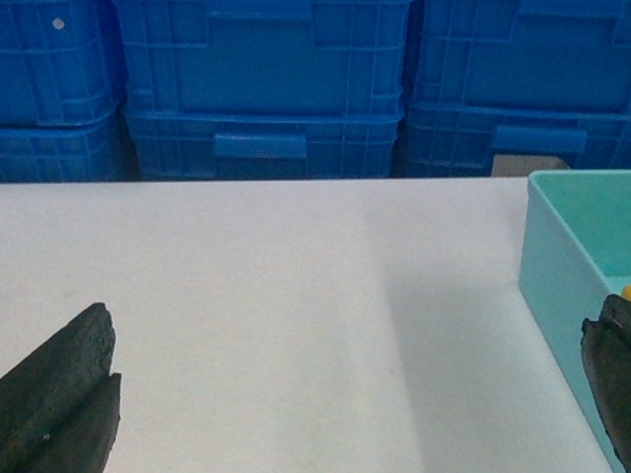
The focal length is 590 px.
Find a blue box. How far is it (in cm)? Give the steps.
Pixel: (298, 38)
Endpoints: (119, 16), (407, 16)
Span in pixels = 407 - 119 = 288 px
Real span ≈ 29.2 cm
Distance from the camera = focal length * real span / span in pixels = 590 * 29.2 / 288 = 59.8 cm
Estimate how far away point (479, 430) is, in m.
0.366
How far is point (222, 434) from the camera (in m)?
0.364
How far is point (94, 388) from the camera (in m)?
0.094
